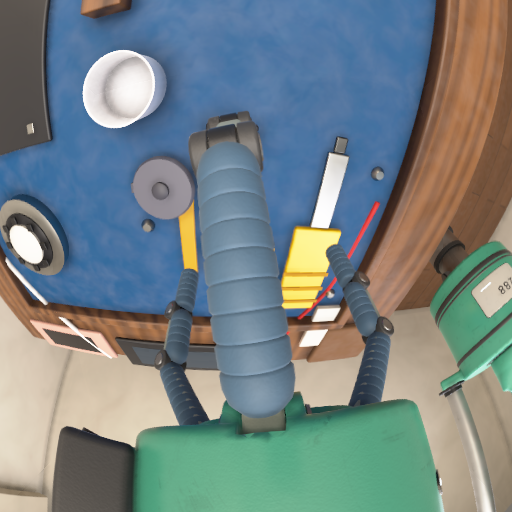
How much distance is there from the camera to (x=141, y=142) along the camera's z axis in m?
0.28

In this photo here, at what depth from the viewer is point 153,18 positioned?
16.5 cm

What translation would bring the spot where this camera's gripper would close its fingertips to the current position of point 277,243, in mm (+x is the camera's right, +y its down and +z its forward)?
(38, 0, 234)

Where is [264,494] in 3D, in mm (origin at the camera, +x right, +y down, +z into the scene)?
(1, 40, 26)

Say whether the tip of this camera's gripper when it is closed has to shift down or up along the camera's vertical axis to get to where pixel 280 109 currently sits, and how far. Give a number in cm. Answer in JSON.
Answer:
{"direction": "up", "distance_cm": 16.7}

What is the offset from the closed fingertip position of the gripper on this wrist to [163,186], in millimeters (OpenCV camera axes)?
(-126, -74, 126)

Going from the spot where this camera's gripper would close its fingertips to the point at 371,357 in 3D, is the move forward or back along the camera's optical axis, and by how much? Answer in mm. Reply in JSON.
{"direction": "back", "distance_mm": 64}

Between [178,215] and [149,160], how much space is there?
3.61 inches

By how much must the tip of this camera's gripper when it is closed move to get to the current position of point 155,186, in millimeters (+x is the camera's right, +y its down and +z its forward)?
(-138, -74, 125)

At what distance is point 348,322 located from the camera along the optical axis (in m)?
0.62

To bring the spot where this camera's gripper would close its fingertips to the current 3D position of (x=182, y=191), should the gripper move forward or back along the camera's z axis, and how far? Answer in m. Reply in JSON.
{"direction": "forward", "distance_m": 0.137}

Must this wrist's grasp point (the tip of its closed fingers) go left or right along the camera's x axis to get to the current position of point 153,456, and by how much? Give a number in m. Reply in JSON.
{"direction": "left", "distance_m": 0.022}

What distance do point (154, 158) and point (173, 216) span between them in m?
0.09

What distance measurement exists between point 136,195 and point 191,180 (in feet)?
0.30

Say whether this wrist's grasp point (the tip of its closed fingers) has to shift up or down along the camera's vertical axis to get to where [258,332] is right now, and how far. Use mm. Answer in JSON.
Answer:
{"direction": "down", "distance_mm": 35}

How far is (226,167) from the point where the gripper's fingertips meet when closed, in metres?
0.13

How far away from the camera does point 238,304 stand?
42 millimetres

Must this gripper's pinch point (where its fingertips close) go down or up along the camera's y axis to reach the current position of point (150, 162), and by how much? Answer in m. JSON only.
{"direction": "up", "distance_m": 0.106}

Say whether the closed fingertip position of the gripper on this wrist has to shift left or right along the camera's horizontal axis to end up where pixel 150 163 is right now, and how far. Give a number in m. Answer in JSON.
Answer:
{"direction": "left", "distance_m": 0.143}

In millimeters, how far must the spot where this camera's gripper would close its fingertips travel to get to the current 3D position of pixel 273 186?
185
